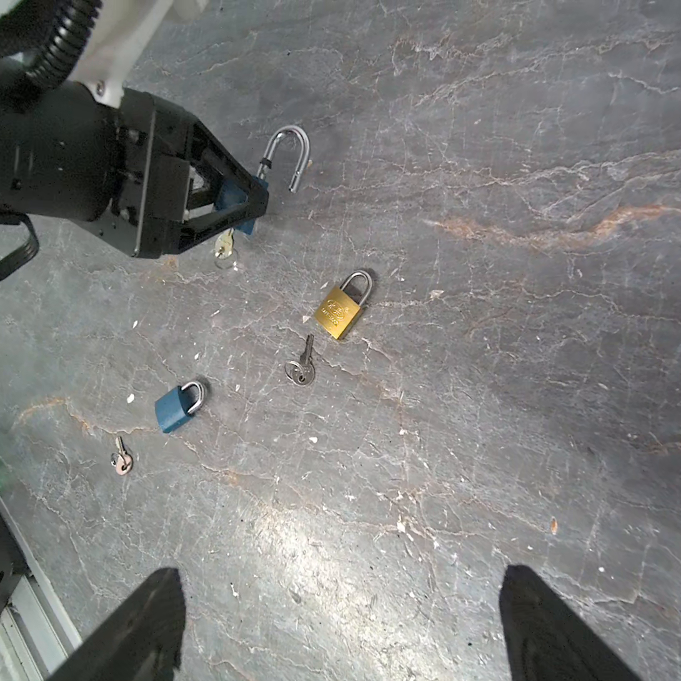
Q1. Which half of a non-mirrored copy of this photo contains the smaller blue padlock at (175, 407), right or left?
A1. left

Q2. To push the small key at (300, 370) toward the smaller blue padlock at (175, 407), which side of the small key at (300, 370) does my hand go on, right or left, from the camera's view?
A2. right

